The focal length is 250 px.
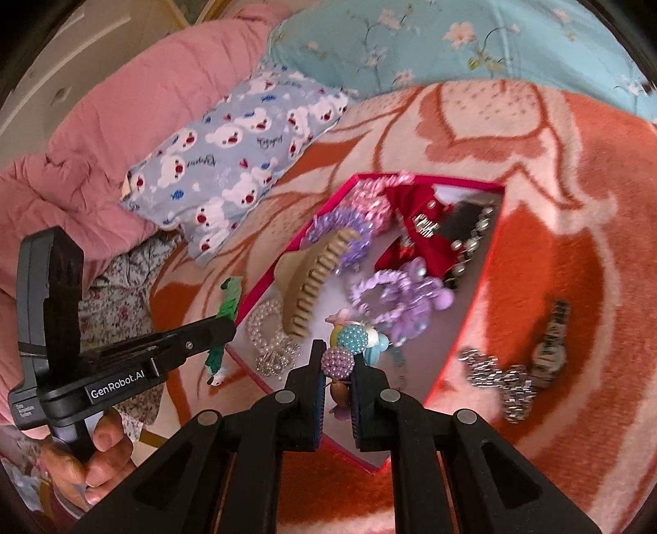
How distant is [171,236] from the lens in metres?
0.637

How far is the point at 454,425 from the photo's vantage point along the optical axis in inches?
2.46

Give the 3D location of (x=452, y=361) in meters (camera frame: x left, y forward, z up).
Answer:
(-0.091, 0.173, -0.061)

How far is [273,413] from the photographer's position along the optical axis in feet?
0.228

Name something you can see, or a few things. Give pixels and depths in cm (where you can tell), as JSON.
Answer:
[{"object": "striped clip", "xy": [552, 341]}, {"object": "pink-rimmed box", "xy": [448, 322], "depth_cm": 17.7}, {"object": "pink quilt", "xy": [103, 123]}, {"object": "silver glitter bow clip", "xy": [499, 380], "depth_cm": 15.0}, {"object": "pastel bead-ball hair accessory", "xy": [353, 345], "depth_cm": 11.0}]

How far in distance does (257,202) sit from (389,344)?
1.406 feet

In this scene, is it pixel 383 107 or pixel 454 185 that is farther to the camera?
pixel 383 107

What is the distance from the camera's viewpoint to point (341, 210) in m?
0.270

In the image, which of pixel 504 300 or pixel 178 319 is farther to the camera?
pixel 178 319

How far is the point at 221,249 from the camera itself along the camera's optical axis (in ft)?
1.474

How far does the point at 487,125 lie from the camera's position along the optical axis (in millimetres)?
298

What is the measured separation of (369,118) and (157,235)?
0.657 m

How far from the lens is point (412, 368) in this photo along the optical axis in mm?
173

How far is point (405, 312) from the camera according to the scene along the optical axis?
0.612 ft

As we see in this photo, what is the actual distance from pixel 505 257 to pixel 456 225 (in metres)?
0.057

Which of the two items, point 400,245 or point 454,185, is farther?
point 454,185

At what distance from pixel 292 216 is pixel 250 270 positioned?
0.366ft

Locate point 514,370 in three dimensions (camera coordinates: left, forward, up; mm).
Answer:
(-138, 149, -67)
